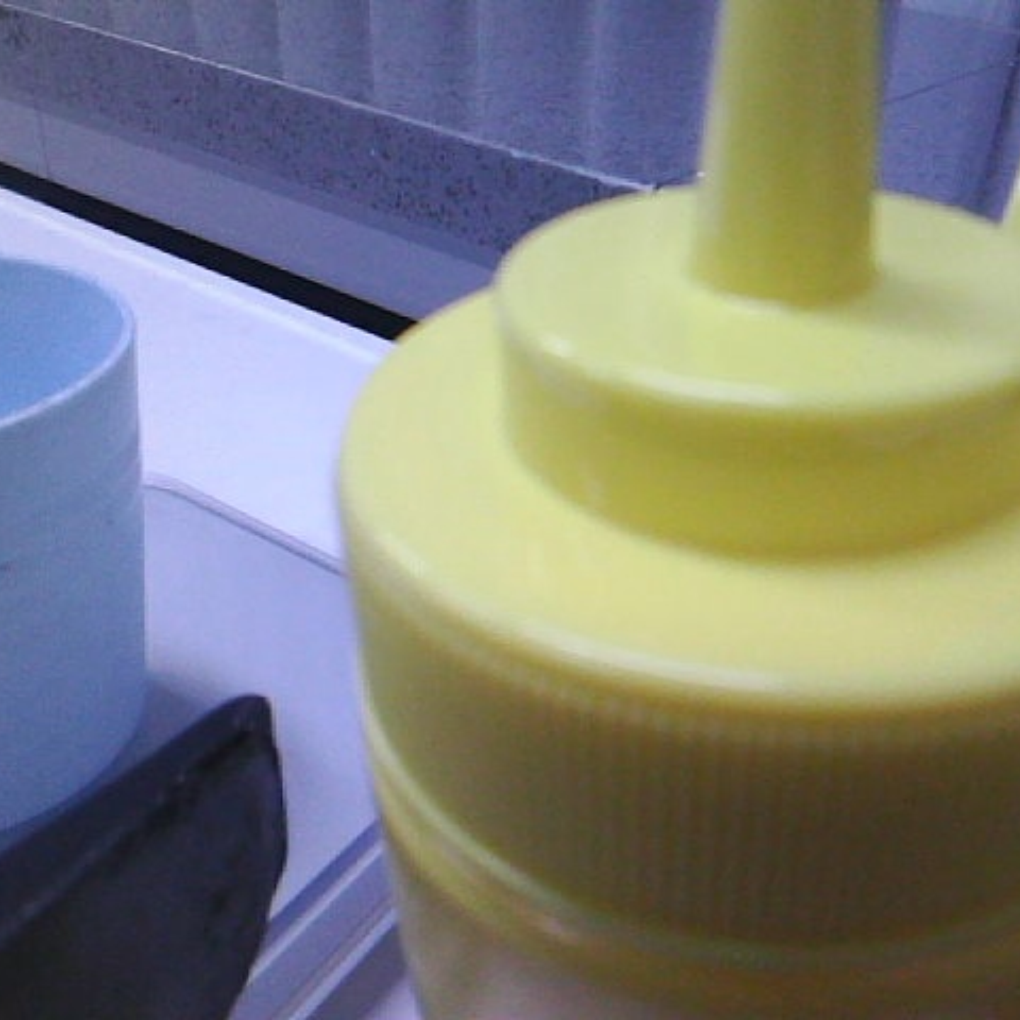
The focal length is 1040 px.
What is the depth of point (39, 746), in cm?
17.9
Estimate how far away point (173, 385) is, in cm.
39.8
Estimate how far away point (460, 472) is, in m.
0.069
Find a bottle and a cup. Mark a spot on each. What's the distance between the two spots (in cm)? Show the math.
Bottle: pixel (789, 557), depth ≈ 6.3 cm
Cup: pixel (54, 445), depth ≈ 15.4 cm
Offset in the image plane ≈ 9.5 cm
Depth offset = 15.4 - 6.3 = 9.1 cm
Total distance = sqrt(offset in the image plane^2 + depth offset^2) = sqrt(9.5^2 + 9.1^2) = 13.2 cm
